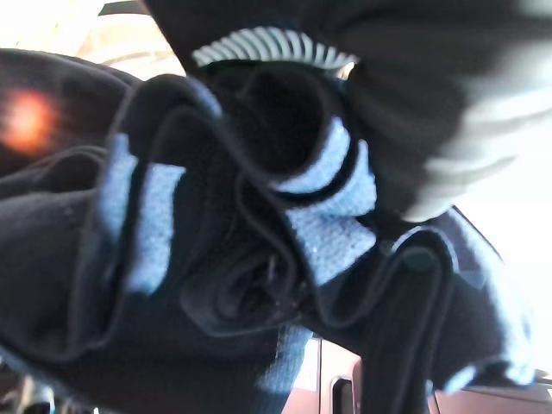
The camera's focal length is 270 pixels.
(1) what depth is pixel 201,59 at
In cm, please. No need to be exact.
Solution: 8 cm
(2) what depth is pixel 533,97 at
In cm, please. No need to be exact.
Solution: 5 cm
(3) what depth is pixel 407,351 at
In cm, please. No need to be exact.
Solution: 8 cm
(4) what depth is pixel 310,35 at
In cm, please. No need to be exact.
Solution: 6 cm
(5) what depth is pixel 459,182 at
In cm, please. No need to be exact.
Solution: 7 cm
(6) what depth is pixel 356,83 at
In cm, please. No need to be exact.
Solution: 6 cm
